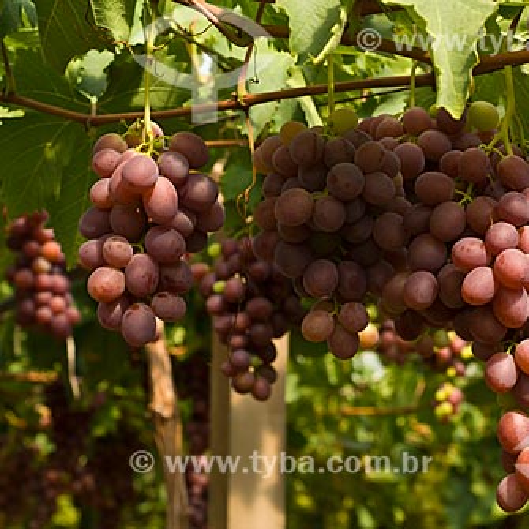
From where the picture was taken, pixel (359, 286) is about 1.047 meters away.
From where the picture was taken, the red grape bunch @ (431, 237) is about 1.031 meters away.
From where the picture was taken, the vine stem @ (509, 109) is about 1.080 meters away.
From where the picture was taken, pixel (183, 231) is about 1.071 meters away.
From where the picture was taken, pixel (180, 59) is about 1.560 meters away.
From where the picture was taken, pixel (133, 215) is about 1.067 meters away.
